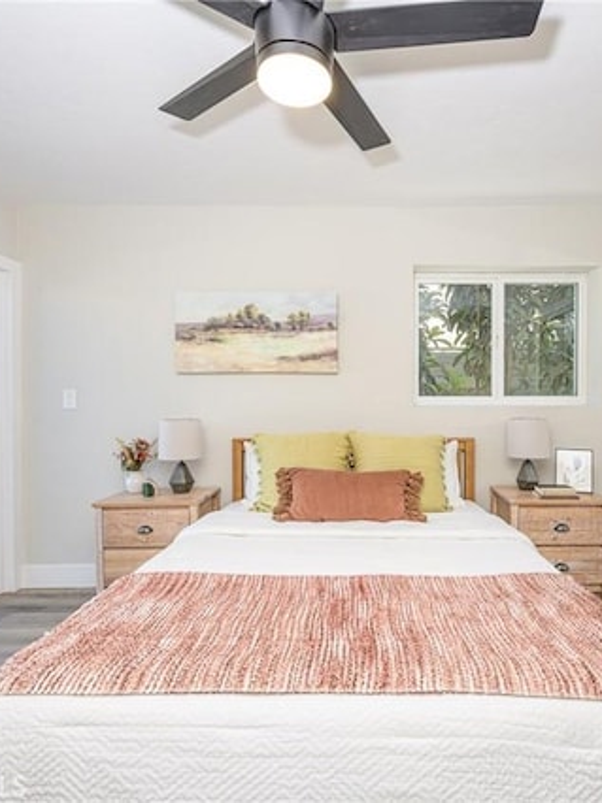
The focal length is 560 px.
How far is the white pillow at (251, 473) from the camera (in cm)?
323.8
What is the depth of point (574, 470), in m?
3.51
